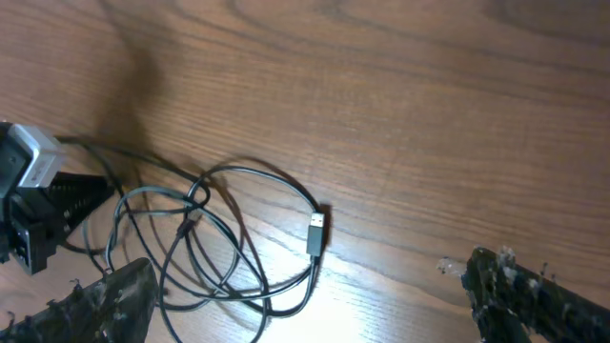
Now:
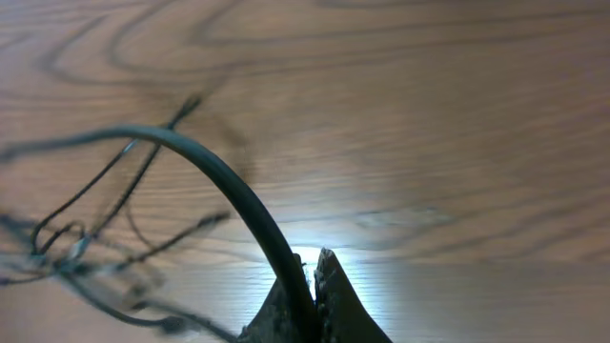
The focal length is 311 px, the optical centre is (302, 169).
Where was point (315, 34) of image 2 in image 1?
[469, 46]
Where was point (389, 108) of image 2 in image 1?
[525, 155]
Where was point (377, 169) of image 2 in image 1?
[484, 216]
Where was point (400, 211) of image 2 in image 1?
hidden
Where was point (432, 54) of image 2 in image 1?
[605, 112]
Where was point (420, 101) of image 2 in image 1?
[567, 160]
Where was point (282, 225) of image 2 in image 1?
[353, 237]
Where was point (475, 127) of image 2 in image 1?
out of view
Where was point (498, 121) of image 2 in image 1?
out of view
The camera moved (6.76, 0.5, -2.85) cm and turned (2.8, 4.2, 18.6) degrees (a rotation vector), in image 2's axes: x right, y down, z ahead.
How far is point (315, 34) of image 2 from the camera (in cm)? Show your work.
In image 1: (469, 46)
Lens distortion: small
Corrected for the turn = (469, 46) rotated by (-2.8, -4.2, -18.6) degrees = (396, 26)
Shift in x = 396 − 315 = 81 px
Pixels from centre = 396 − 302 = 94 px
Depth = (focal length × move right − pixels from centre × move ahead) ÷ shift = (311 × 6.76 − 94 × (-2.85)) ÷ 81 = (2102.36 − (-267.9)) ÷ 81 = 2370.26 ÷ 81 = 29.3 cm
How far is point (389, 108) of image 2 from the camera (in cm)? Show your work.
In image 1: (525, 155)
Lens distortion: small
Corrected for the turn = (525, 155) rotated by (-2.8, -4.2, -18.6) degrees = (479, 107)
Shift in x = 479 − 389 = 90 px
Pixels from centre = 479 − 302 = 177 px
Depth = (focal length × move right − pixels from centre × move ahead) ÷ shift = (311 × 6.76 − 177 × (-2.85)) ÷ 90 = (2102.36 − (-504.45)) ÷ 90 = 2606.81 ÷ 90 = 29.0 cm
